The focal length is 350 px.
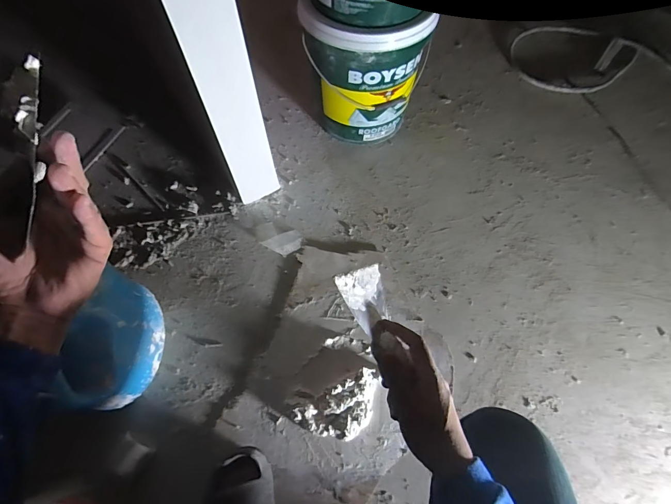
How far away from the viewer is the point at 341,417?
670mm

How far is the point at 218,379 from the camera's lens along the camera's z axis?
0.722 meters

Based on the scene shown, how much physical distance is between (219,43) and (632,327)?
3.326 feet

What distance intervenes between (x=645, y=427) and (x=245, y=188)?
996 millimetres

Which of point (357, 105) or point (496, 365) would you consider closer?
point (496, 365)

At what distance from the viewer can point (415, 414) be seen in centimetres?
34.9

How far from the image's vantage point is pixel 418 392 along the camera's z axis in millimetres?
355

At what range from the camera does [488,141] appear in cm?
101.6

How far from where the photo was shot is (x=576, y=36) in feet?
3.945

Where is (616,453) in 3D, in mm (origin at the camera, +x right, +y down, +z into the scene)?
(546, 391, 671)

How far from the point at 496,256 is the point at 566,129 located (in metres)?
0.537

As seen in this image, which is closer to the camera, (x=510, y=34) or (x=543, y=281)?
(x=543, y=281)

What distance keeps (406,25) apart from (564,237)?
0.634 meters

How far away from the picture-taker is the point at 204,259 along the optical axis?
2.763 ft

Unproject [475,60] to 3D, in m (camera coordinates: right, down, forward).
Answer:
(0.477, -0.653, 1.181)

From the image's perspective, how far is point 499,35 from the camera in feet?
3.981

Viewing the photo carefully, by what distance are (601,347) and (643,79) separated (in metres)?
0.979

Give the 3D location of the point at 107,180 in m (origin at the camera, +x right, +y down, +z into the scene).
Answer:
(-0.615, -0.192, 0.933)

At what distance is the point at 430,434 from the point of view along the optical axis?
0.336 m

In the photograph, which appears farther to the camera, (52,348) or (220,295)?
(220,295)

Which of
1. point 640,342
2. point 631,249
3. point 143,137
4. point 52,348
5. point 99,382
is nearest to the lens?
point 52,348

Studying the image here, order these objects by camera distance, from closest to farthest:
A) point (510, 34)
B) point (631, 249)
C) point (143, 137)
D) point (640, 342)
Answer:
point (640, 342) < point (631, 249) < point (143, 137) < point (510, 34)

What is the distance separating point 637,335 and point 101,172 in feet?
4.521
